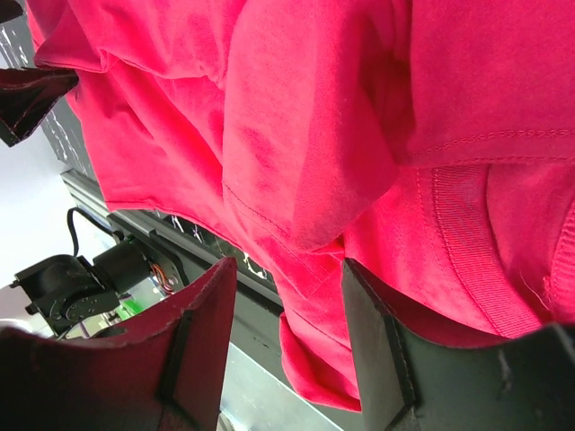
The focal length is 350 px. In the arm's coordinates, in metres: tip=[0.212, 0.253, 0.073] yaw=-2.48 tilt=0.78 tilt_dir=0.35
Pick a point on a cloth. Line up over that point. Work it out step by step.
Cloth: at (393, 135)
Spot straight below the gripper: (302, 253)
Error right in the image ~ 0.019 m
Error up in the image ~ 0.051 m
Image right, in the arm's axes = (cos(yaw), sin(yaw)) = (cos(-2.48), sin(-2.48)) = (-0.789, -0.614)
Image up, in the arm's axes = (-sin(yaw), cos(yaw)) = (0.614, -0.789)
Move = error right * image right + error up * image up = 0.019 * (-0.789, -0.614) + 0.051 * (0.614, -0.789) = (0.016, -0.052) m
New position = tip + move = (0.212, 0.253) + (0.016, -0.052) = (0.228, 0.201) m
Distance to move = sqrt(0.016**2 + (-0.052)**2) = 0.054 m
Lined up already (within 0.02 m)? 0.054 >= 0.02, so no
